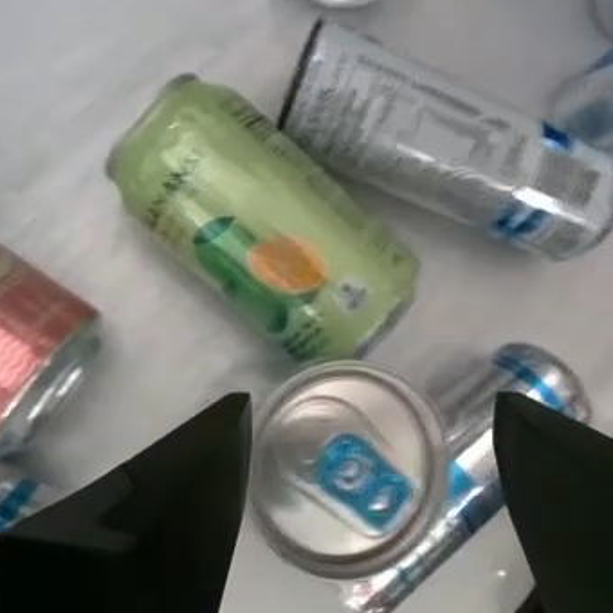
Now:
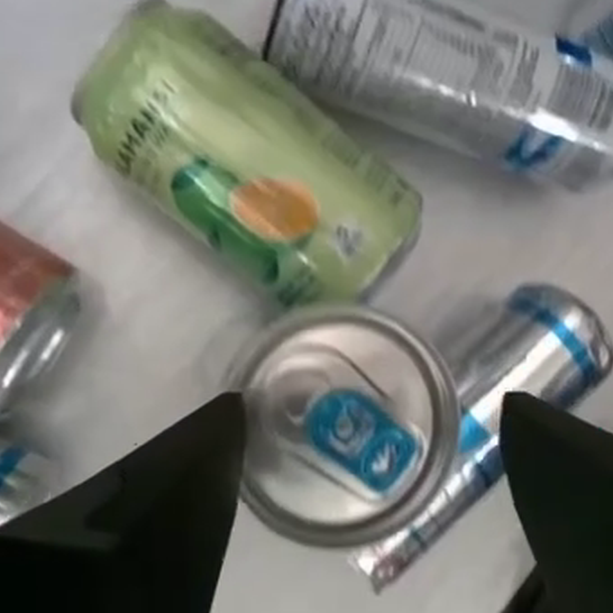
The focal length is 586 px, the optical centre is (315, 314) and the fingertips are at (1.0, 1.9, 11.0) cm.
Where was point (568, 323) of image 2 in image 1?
[548, 381]
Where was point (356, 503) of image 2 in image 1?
[356, 538]
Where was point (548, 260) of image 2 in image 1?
[531, 322]
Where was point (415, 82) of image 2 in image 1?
[415, 157]
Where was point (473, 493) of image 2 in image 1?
[457, 537]
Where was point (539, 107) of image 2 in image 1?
[526, 184]
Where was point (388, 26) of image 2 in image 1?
[393, 108]
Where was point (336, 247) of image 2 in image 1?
[340, 302]
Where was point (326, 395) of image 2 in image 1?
[334, 440]
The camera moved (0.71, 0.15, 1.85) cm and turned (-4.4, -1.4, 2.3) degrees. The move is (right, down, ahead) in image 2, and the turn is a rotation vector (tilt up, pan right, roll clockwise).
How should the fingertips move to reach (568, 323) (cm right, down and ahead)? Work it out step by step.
Same point in image 1: (548, 381)
Lens distortion: small
Without the rotation = (548, 381) rotated by (4.4, 1.4, -2.3) degrees = (565, 326)
Disparity in x = 565 − 568 = -3 px, too small to triangulate
Estimated depth ≈ 23.8 cm
Right of the camera = (x − centre x) × depth / focal length = (568 − 315) × 23.8 / 586 = 10.3 cm
Down from the camera = (y − centre y) × depth / focal length = (323 − 314) × 23.8 / 586 = 0.4 cm
Offset = (right, down, depth) − fingertips = (10.3, 0.4, 23.8) − (1.0, 1.9, 11.0) = (9.3, -1.5, 12.8) cm
Between the fingers? no
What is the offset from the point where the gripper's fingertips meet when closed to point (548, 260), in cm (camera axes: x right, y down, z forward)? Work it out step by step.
Same point in image 1: (531, 322)
Lens distortion: small
Without the rotation = (531, 322) rotated by (4.4, 1.4, -2.3) degrees = (547, 268)
Disparity in y = 268 − 260 = 8 px, too small to triangulate
Estimated depth ≈ 29.2 cm
Right of the camera = (x − centre x) × depth / focal length = (548 − 315) × 29.2 / 586 = 11.6 cm
Down from the camera = (y − centre y) × depth / focal length = (260 − 314) × 29.2 / 586 = -2.7 cm
Offset = (right, down, depth) − fingertips = (11.6, -2.7, 29.2) − (1.0, 1.9, 11.0) = (10.6, -4.6, 18.2) cm
Between the fingers? no
